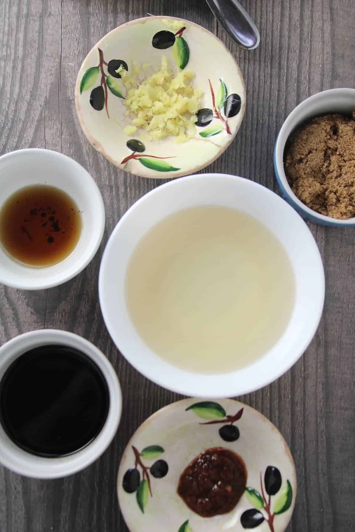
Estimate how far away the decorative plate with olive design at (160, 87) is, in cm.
49.5
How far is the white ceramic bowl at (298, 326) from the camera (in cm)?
47.4
